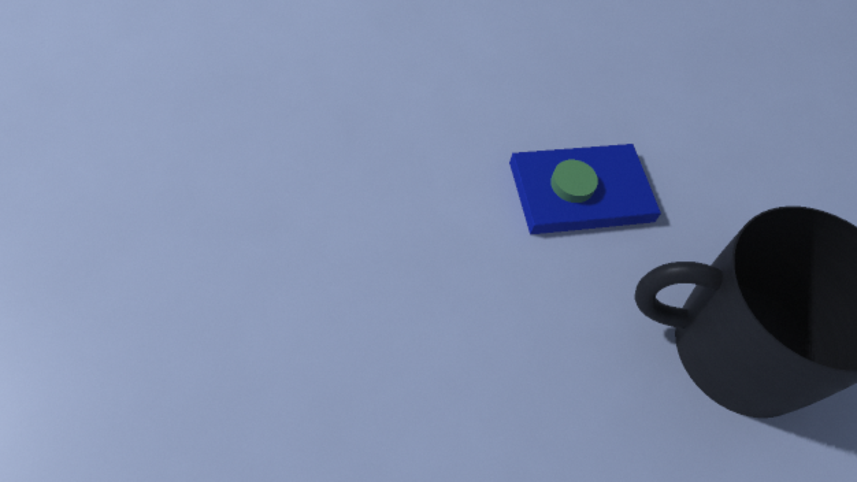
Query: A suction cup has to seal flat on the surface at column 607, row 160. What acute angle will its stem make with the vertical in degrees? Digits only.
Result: 0
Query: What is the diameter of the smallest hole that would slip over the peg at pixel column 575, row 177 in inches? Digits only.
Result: 1
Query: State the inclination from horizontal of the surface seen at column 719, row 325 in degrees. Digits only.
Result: 88
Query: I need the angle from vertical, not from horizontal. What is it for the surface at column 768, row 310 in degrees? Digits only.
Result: 90
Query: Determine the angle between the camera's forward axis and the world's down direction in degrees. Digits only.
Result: 32
